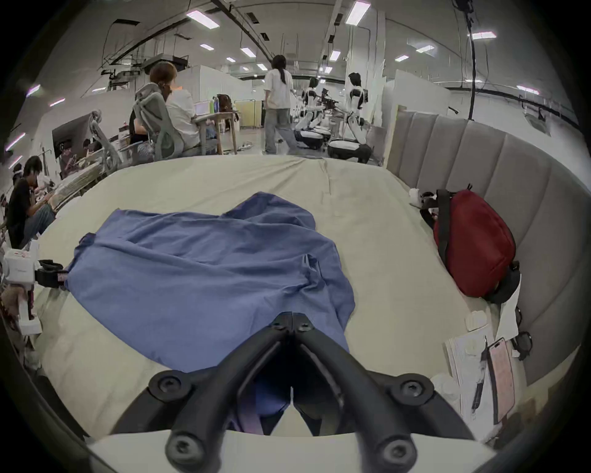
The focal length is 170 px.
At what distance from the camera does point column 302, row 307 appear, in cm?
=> 21.7
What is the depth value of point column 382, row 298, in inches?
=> 9.5
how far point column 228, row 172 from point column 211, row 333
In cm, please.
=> 60.3
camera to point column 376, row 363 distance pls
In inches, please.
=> 6.4
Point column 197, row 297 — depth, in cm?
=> 21.9
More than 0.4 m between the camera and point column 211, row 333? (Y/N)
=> N
